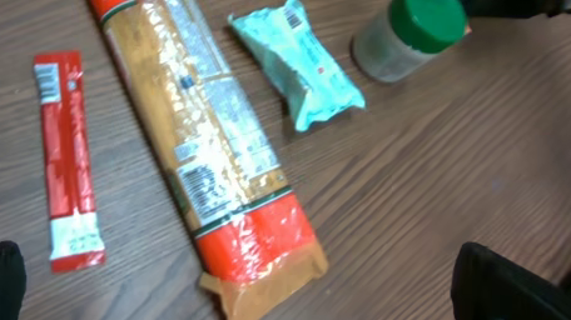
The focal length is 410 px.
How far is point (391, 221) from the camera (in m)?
0.359
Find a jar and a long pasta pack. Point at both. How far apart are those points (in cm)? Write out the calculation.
Jar: at (420, 26), depth ≈ 34.3 cm
Long pasta pack: at (261, 251), depth ≈ 27.9 cm
Offset across the image ≈ 22.0 cm
Depth offset = 34.3 - 27.9 = 6.4 cm
Distance = √(offset across the image² + depth offset²) = √(22.0² + 6.4²) = 22.9 cm
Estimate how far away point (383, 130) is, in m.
0.394
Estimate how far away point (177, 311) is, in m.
0.276
